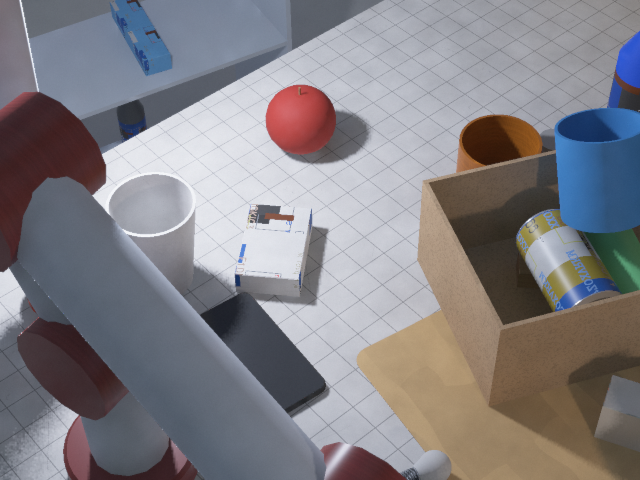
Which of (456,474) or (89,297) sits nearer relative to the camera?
(89,297)

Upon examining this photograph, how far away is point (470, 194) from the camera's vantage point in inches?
47.51

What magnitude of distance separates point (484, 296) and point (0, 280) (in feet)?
1.73

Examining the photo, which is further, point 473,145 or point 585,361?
point 473,145

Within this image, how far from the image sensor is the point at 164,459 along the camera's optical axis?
1.06m

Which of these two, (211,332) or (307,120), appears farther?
(307,120)

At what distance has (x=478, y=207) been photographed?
122.6cm

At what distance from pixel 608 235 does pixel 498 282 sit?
124 mm

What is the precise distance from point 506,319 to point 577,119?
0.21 meters

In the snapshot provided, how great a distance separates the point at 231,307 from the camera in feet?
3.98

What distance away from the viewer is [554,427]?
3.667 ft

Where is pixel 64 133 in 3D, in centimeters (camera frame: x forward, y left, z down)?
(85.5, 18.7, -7.8)

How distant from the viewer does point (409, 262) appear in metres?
1.26

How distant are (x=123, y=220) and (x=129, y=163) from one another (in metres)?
0.18

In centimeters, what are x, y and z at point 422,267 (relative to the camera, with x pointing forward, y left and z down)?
(125.1, -11.0, 2.9)

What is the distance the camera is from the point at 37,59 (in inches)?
82.46

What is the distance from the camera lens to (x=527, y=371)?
1.11 metres
